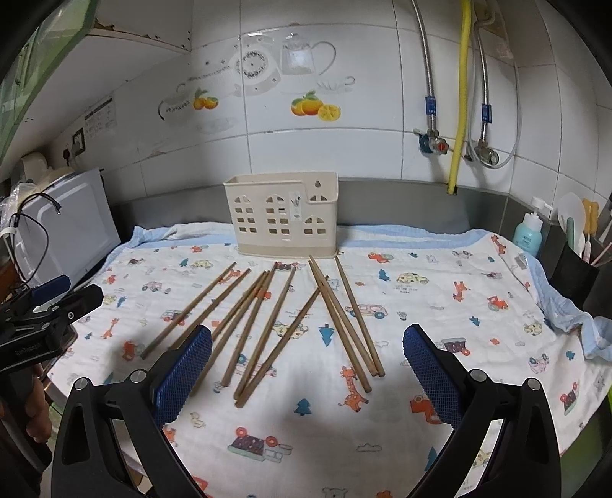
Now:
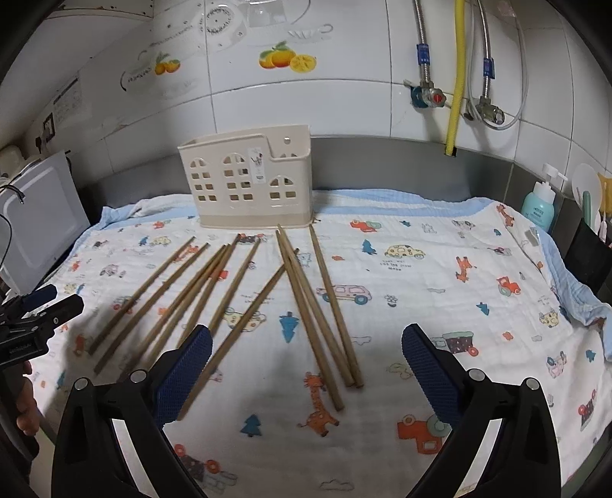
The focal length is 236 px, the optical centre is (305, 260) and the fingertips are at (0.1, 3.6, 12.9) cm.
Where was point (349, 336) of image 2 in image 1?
[372, 341]
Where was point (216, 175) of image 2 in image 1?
[258, 211]
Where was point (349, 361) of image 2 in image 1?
[373, 358]
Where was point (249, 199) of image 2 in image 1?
[286, 233]
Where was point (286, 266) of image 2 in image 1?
[320, 289]
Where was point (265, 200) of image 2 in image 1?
[299, 235]
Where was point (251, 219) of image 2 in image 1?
[286, 250]
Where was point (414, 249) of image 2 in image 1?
[420, 276]
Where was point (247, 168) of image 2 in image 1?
[286, 208]
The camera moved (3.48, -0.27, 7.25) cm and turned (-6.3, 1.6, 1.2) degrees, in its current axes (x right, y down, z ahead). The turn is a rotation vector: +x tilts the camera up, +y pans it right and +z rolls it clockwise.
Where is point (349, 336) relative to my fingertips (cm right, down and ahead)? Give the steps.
In image 1: (372, 341)
Lens distortion: too large to triangulate
Depth by eye: about 20.1 cm
Right of the camera: about 4.0 cm
Down from the camera: about 6.8 cm
From the fingertips = (right, down, depth) - fingertips = (4.0, 6.8, 20.1) - (0.1, 3.6, 12.9) = (3.9, 3.2, 7.2) cm
Between the fingers? no
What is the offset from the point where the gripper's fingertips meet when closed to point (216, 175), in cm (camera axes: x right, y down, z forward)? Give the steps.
In image 1: (258, 211)
Lens distortion: too large to triangulate
Depth by eye: about 30.6 cm
Right of the camera: about -12.8 cm
Down from the camera: about -12.2 cm
From the fingertips = (right, down, depth) - fingertips = (-12.8, -12.2, 30.6) - (0.1, 3.6, 12.9) = (-12.9, -15.8, 17.7) cm
Between the fingers? no
